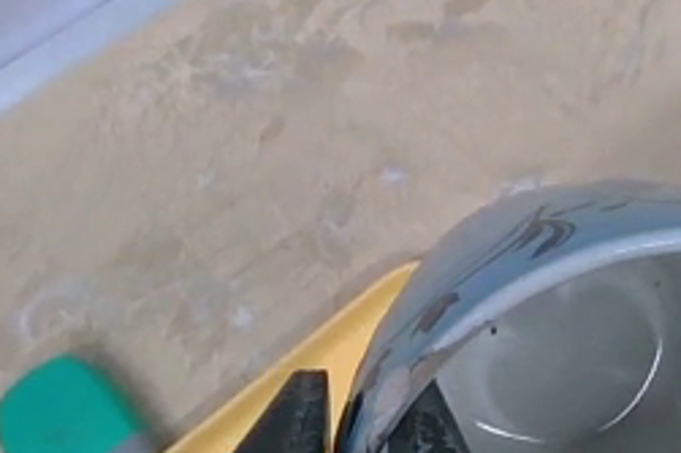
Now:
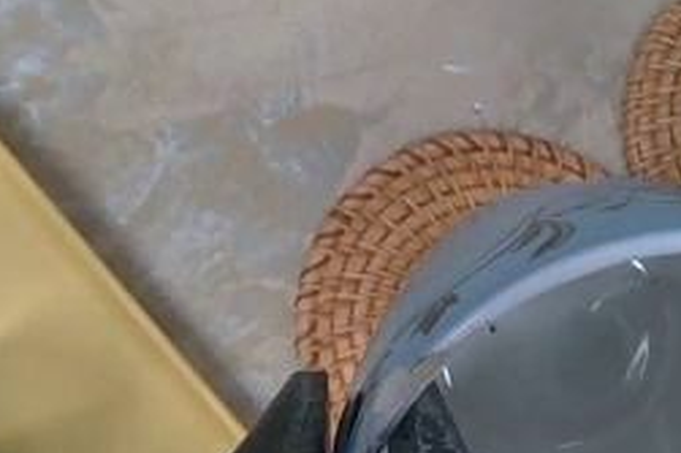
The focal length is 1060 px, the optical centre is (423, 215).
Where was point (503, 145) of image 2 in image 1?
out of view
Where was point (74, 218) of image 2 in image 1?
out of view
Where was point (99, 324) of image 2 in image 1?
out of view
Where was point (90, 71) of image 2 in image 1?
hidden
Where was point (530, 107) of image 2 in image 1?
out of view
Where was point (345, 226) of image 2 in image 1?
out of view
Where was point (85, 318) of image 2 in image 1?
out of view
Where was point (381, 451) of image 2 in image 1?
on the gripper
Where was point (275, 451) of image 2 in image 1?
on the gripper
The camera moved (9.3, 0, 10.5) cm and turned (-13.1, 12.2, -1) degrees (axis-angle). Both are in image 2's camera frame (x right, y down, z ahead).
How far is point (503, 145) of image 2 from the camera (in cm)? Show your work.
In image 1: out of view, so can't triangulate
Estimated depth ≈ 29.3 cm
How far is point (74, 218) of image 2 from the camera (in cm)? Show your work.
In image 1: out of view, so can't triangulate
Estimated depth ≈ 28.2 cm
